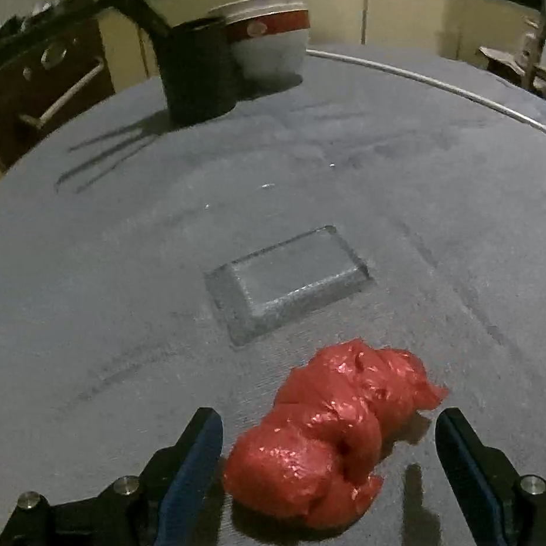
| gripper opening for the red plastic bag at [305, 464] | 0.042 m. |
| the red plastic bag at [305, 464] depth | 0.105 m. |
